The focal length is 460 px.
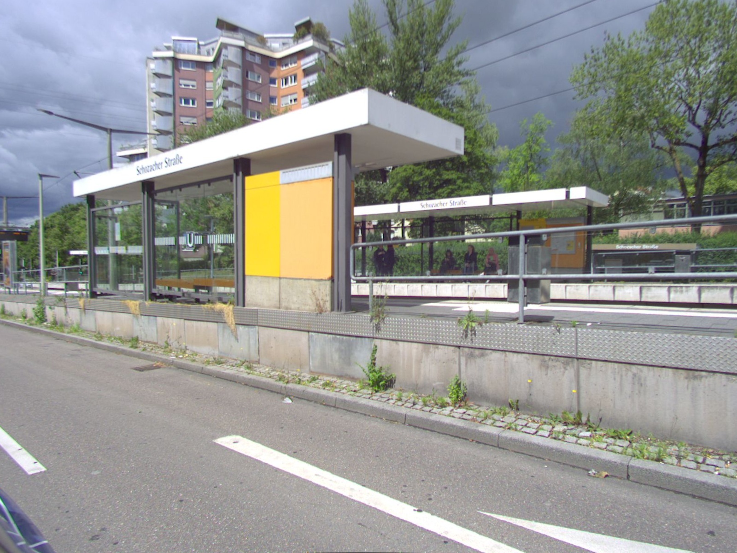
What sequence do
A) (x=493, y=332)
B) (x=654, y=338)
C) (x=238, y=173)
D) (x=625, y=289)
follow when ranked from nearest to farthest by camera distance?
(x=654, y=338)
(x=493, y=332)
(x=238, y=173)
(x=625, y=289)

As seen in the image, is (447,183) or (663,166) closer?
(663,166)

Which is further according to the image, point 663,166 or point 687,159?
point 663,166

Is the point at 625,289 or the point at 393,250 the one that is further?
the point at 393,250

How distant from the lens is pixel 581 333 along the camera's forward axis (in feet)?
13.3

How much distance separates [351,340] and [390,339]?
0.64 meters

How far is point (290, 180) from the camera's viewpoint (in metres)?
6.65

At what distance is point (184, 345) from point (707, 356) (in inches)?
318

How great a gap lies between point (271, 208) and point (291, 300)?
4.64ft

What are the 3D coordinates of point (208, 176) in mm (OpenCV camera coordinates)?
(-3212, -1953, 9207)

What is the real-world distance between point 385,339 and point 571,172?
1393 inches

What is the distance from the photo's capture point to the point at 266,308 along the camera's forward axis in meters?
7.09

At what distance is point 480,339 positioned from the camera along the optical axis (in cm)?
468

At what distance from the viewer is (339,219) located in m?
6.05

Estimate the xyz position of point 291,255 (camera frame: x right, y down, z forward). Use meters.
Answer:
(-1.13, -0.30, 6.70)

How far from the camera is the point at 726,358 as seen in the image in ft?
11.1

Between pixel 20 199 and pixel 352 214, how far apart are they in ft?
177

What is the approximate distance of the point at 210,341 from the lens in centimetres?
817

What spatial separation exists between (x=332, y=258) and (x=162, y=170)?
193 inches

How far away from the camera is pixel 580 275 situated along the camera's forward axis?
4.12 m

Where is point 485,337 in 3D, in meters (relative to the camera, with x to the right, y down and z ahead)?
(1.18, 0.60, 4.65)

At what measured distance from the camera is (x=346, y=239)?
19.7 ft

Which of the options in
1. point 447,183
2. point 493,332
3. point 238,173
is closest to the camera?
point 493,332
